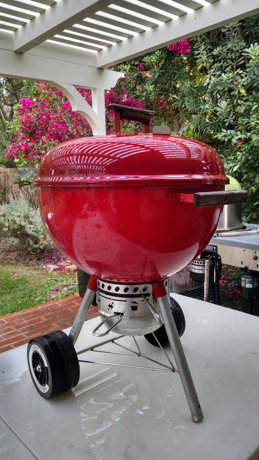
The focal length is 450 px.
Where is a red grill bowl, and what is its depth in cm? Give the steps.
Position in the image: (128, 203)
Edge pixels: (38, 203), (222, 206)
Apparent size = √((222 − 38)² + (206 − 203)²) = 184 px
Physical size ≈ 53.6 cm
Depth = focal length × physical size / apparent size = 450 × 53.6 / 184 = 131.1 cm
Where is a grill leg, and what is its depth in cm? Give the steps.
Position in the image: (180, 359)
Edge pixels: (161, 297), (199, 421)
Apparent size = √((199 − 161)² + (421 − 297)²) = 130 px
Physical size ≈ 41.1 cm
Depth = focal length × physical size / apparent size = 450 × 41.1 / 130 = 142.3 cm
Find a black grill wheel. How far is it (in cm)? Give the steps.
Position in the image: (53, 364)
Edge pixels: (49, 332), (56, 395)
Apparent size = √((56 − 49)² + (395 − 332)²) = 63 px
Physical size ≈ 21.7 cm
Depth = focal length × physical size / apparent size = 450 × 21.7 / 63 = 155.0 cm
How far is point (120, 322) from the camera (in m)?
1.54
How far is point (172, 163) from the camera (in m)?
1.29
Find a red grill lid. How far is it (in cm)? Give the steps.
Position in the image: (130, 162)
Edge pixels: (41, 163), (222, 162)
Apparent size = √((222 − 41)² + (163 − 162)²) = 181 px
Physical size ≈ 51.9 cm
Depth = focal length × physical size / apparent size = 450 × 51.9 / 181 = 129.0 cm
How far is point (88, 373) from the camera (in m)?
1.75
